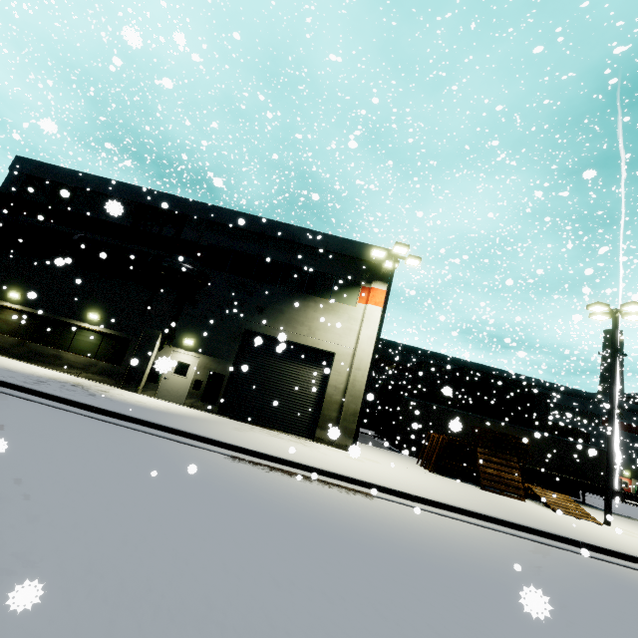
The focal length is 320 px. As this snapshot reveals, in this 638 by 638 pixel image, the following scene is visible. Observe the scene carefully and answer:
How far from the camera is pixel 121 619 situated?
2744 millimetres

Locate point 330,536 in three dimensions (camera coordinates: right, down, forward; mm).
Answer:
(202, 3830, 5609)

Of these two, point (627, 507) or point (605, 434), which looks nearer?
point (627, 507)

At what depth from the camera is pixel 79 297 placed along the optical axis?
17.2 metres

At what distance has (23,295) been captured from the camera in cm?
1711

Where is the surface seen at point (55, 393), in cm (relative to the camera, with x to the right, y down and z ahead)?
(-824, 232, 997)

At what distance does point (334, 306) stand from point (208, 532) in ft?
44.6

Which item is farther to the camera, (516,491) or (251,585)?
(516,491)

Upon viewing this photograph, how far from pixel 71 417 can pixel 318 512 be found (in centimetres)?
736

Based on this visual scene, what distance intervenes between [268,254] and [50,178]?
13.5m

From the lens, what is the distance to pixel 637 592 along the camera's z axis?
7.02 m

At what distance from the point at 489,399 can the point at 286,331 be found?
20.3 metres

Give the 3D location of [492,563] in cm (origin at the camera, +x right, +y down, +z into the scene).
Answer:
(351, 494, 644)

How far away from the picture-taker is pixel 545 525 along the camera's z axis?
33.3ft

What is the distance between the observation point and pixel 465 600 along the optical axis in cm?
467

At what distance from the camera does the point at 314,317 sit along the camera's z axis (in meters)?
17.3

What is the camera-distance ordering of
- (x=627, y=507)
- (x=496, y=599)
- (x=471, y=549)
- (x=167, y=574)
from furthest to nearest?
1. (x=627, y=507)
2. (x=471, y=549)
3. (x=496, y=599)
4. (x=167, y=574)

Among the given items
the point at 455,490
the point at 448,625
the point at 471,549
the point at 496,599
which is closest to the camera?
the point at 448,625

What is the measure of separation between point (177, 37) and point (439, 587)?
858 centimetres

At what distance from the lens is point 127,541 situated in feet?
12.7

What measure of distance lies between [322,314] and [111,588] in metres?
14.7

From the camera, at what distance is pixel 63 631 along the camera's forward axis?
8.20 ft

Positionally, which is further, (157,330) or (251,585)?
(157,330)
